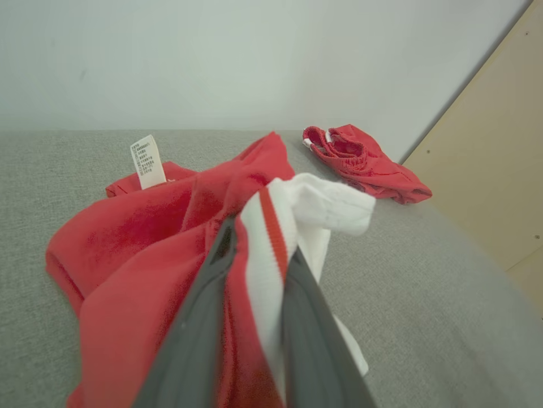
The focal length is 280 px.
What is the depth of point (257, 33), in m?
0.48
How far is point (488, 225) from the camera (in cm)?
97.8
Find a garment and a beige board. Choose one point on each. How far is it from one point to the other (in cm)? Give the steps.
Garment: pixel (344, 146), depth ≈ 39.4 cm
Beige board: pixel (510, 159), depth ≈ 92.1 cm
Difference across the image ≈ 78.0 cm
Depth difference = 92.1 − 39.4 = 52.7 cm
Total distance = √(difference across the image² + depth difference²) = √(78.0² + 52.7²) = 94.1 cm
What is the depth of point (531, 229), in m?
0.85
